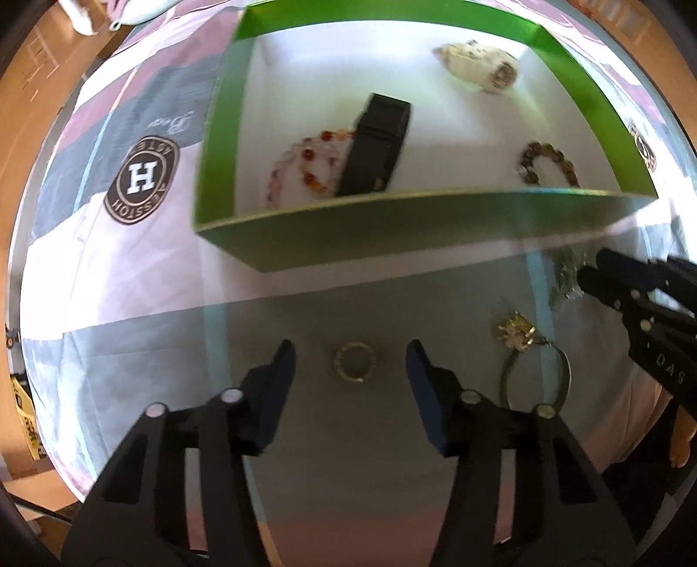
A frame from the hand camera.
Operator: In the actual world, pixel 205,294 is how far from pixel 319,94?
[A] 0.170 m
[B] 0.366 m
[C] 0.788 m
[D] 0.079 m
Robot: A
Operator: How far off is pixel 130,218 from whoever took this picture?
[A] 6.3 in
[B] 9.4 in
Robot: A
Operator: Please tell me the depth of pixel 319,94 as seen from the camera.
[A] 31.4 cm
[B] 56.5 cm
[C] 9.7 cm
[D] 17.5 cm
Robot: D
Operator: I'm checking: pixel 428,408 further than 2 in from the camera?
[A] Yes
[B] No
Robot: A
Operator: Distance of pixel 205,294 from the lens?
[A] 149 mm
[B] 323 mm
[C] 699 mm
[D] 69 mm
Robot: A
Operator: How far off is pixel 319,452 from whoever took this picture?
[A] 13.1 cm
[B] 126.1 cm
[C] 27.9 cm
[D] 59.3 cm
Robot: A
